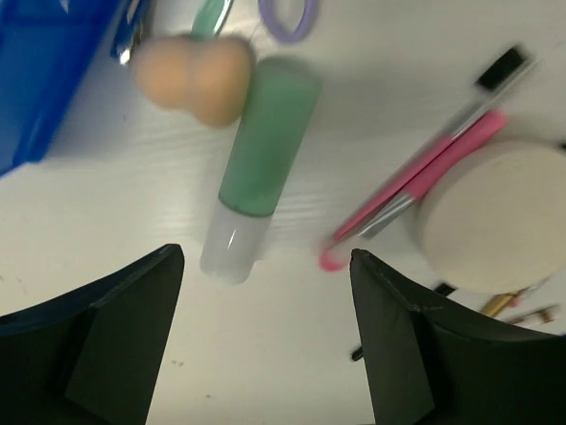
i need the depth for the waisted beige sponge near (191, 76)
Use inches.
6

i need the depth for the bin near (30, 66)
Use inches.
6

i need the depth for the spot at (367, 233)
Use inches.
9

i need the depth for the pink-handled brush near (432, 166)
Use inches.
8

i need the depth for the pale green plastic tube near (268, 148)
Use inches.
7

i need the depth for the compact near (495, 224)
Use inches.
8

